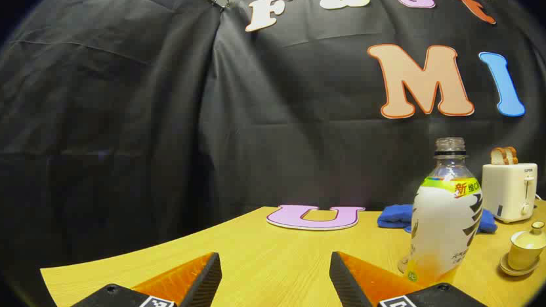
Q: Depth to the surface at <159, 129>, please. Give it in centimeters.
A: 73.9 centimetres
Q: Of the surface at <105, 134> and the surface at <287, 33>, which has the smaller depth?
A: the surface at <105, 134>
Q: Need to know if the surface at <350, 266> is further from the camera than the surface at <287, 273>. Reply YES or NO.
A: NO
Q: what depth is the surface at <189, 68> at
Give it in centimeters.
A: 89.2 centimetres
